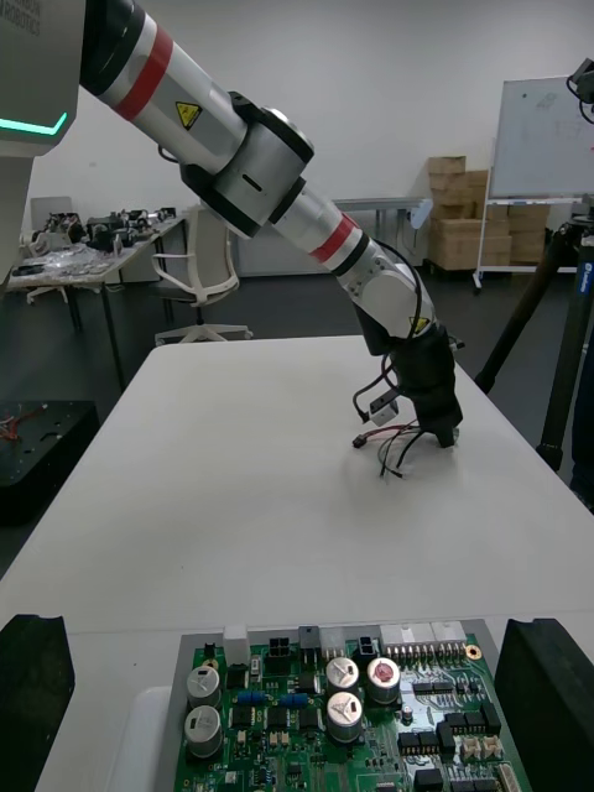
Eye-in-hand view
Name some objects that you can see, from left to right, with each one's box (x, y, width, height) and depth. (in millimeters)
1. clear plastic bag: [14, 244, 101, 41], 2735 mm
2. white office chair: [152, 207, 100, 139], 3165 mm
3. green circuit board: [174, 644, 357, 148], 240 mm
4. cardboard box: [428, 156, 39, 20], 4440 mm
5. cardboard box: [428, 233, 83, 38], 4607 mm
6. cardboard box: [429, 173, 40, 18], 4492 mm
7. cardboard box: [431, 203, 43, 16], 4666 mm
8. cardboard box: [432, 187, 42, 18], 4545 mm
9. cardboard box: [432, 218, 78, 21], 4504 mm
10. cardboard box: [465, 170, 24, 27], 4479 mm
11. black tripod: [475, 198, 119, 273], 1009 mm
12. whiteboard: [490, 78, 104, 120], 4084 mm
13. cardboard box: [509, 205, 42, 29], 4404 mm
14. cardboard box: [511, 231, 35, 31], 4500 mm

